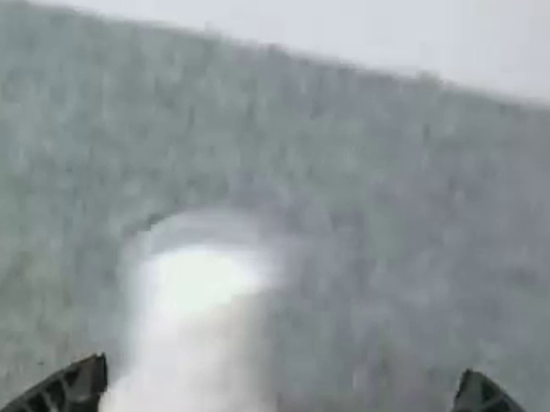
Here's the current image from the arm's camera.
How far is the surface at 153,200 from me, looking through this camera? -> About 317 mm.
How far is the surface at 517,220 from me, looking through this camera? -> About 327 mm.
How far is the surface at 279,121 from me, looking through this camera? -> About 365 mm.
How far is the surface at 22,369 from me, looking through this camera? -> About 253 mm.
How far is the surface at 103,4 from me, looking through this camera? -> About 429 mm.
